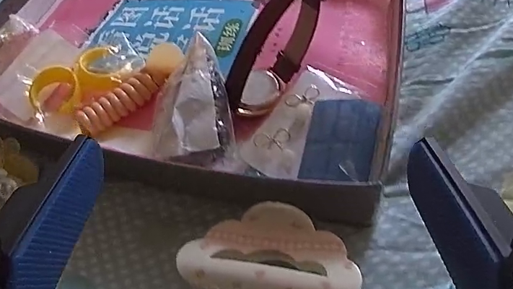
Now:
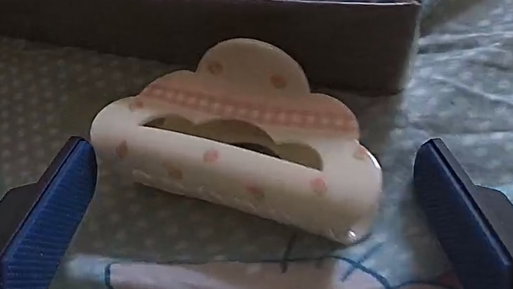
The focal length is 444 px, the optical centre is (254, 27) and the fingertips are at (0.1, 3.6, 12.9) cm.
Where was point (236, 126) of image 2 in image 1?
[271, 253]
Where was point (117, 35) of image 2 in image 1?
[179, 184]
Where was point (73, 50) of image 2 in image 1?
[141, 186]
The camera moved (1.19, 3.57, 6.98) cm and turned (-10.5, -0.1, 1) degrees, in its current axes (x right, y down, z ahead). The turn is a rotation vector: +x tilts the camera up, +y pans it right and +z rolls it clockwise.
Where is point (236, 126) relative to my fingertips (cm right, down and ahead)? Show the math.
Same point in image 1: (271, 253)
Lens distortion: large, but it has little effect on this depth
Without the rotation = (271, 253) rotated by (10.5, 0.1, -1) degrees = (274, 158)
Disparity in x = 274 - 236 = 38 px
Pixels from centre = 274 - 254 = 20 px
Depth = (focal length * move right - pixels from centre * move ahead) / disparity = (444 * 1.19 - 20 * 6.98) / 38 = (528.36 - 139.6) / 38 = 388.76 / 38 = 10.2 cm
Right of the camera = (x - centre x) * depth / focal length = (236 - 254) * 10.2 / 444 = -0.4 cm
Down from the camera = (y - centre y) * depth / focal length = (126 - 27) * 10.2 / 444 = 2.3 cm
Offset = (right, down, depth) - fingertips = (-0.4, 2.3, 10.2) - (0.1, 3.6, 12.9) = (-0.5, -1.3, -2.7) cm
Would closing now pinch that exact spot? no
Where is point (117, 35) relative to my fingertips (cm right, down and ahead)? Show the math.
Same point in image 1: (179, 184)
Lens distortion: small
Without the rotation = (179, 184) rotated by (10.5, 0.1, -1) degrees = (185, 98)
Disparity in x = 185 - 117 = 68 px
Pixels from centre = 185 - 254 = -69 px
Depth = (focal length * move right - pixels from centre * move ahead) / disparity = (444 * 1.19 - (-69) * 6.98) / 68 = (528.36 - (-481.62)) / 68 = 1009.98 / 68 = 14.9 cm
Right of the camera: about -4.8 cm
Down from the camera: about 0.3 cm
Offset = (right, down, depth) - fingertips = (-4.8, 0.3, 14.9) - (0.1, 3.6, 12.9) = (-4.9, -3.3, 2.0) cm
Would closing now pinch that exact spot? no
